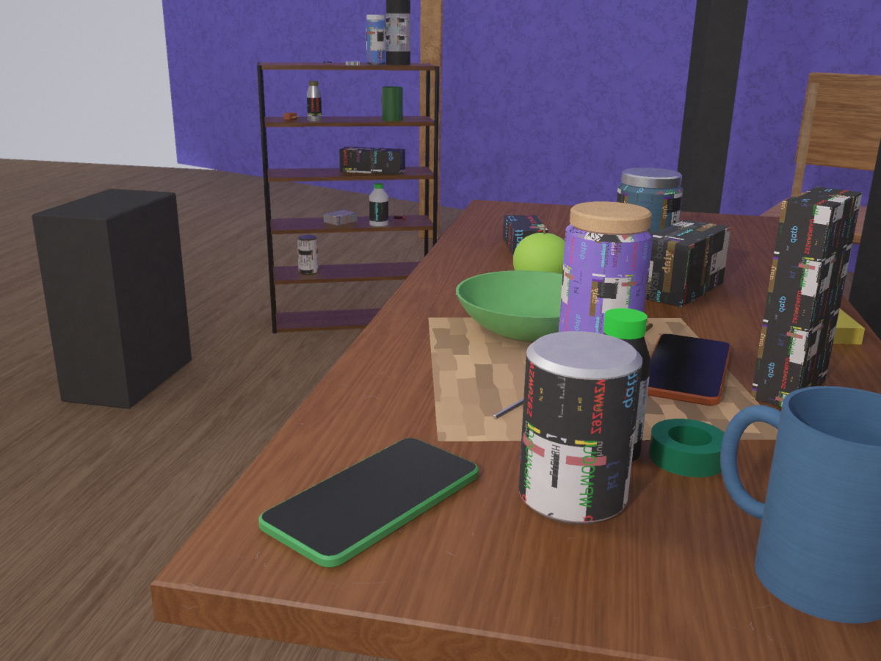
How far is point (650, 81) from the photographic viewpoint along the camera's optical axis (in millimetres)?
3822

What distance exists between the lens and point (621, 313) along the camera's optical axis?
1.979 feet

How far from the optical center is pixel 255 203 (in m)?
4.678

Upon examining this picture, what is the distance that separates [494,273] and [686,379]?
0.882 ft

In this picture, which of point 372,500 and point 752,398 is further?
point 752,398

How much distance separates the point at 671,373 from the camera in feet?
2.488

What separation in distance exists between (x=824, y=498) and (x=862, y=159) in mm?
2457

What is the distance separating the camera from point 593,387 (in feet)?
1.656

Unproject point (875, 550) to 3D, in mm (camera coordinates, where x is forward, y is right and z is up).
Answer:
(441, 231, -117)

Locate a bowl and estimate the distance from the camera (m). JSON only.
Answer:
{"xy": [514, 300], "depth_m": 0.931}

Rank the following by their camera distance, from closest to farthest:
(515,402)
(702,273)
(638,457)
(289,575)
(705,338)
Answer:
(289,575)
(638,457)
(515,402)
(705,338)
(702,273)

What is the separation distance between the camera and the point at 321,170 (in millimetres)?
2725

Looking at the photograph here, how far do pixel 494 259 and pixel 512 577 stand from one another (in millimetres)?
694

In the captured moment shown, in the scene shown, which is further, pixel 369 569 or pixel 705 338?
pixel 705 338

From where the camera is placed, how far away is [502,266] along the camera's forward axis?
3.630ft

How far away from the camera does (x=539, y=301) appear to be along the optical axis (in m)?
0.930

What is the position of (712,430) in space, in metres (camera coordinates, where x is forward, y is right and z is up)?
(0.631, 0.206, -0.075)

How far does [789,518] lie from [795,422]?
55 millimetres

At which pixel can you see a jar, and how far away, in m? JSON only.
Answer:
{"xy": [604, 263], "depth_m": 0.709}
